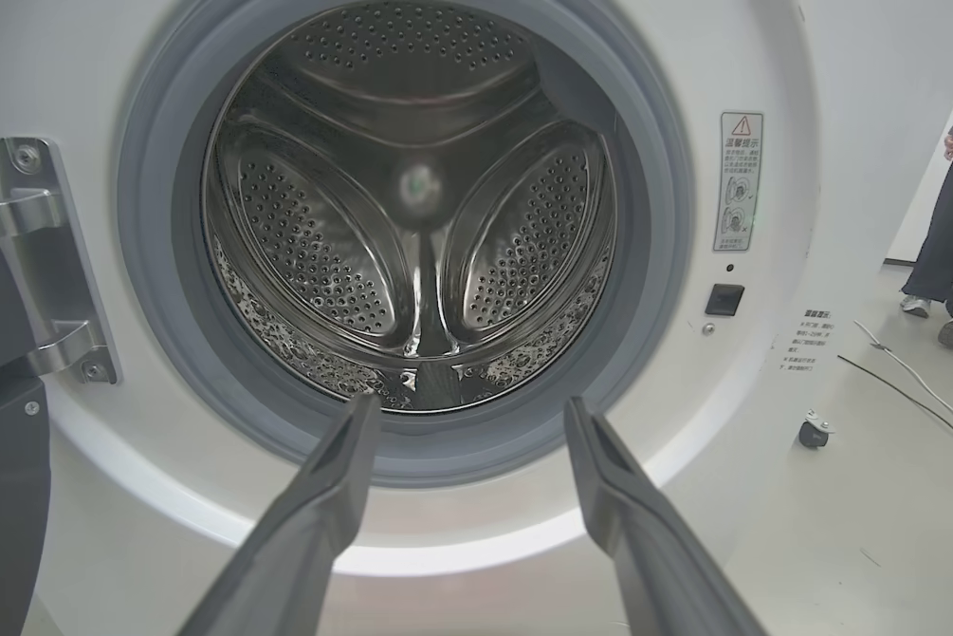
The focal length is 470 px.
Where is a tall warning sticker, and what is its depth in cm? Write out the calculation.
Location: (739, 121)
Opposite edges: (734, 251), (743, 112)
Size in pixels = sqrt((743 - 734)^2 + (251 - 112)^2) = 139 px
Real size ≈ 8.0 cm
Distance = focal length * real size / size in pixels = 470 * 8.0 / 139 = 27.1 cm
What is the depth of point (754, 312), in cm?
30.8
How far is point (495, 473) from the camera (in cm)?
36.7
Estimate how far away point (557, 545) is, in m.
0.40
